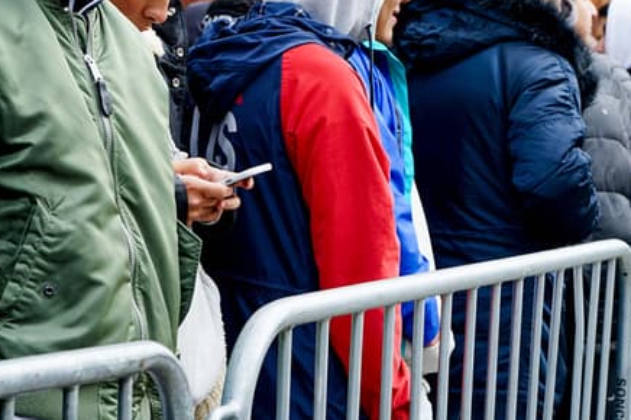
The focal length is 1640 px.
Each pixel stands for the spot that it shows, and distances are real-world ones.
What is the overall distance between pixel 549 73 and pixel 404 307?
1.15 m

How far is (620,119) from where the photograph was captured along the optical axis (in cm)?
486

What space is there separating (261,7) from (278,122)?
353 millimetres

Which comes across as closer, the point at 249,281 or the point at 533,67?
the point at 249,281

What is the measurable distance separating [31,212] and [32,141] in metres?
0.12

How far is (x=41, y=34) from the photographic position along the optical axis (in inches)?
110

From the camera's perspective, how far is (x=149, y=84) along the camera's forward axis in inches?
121

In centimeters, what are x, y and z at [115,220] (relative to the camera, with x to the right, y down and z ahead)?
(-34, 2, 279)

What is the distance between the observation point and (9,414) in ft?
7.77

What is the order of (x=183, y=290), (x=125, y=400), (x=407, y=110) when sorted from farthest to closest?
(x=407, y=110) → (x=183, y=290) → (x=125, y=400)

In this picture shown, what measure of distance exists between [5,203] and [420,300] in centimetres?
92

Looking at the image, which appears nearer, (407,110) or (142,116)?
(142,116)

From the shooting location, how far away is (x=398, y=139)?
3803 mm

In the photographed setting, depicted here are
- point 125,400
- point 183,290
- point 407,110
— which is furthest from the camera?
point 407,110

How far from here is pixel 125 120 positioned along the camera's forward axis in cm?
290

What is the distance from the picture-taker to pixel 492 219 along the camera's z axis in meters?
4.37

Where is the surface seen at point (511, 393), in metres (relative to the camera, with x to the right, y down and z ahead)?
(0.43, 0.40, 3.62)

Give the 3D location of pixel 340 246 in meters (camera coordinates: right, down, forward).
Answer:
(0.05, 0.07, 3.32)

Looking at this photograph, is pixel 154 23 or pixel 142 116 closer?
pixel 142 116

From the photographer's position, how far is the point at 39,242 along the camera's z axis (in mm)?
2691

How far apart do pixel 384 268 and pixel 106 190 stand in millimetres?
767

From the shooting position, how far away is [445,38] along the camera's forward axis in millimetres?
4403

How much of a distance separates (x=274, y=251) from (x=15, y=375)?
48.1 inches
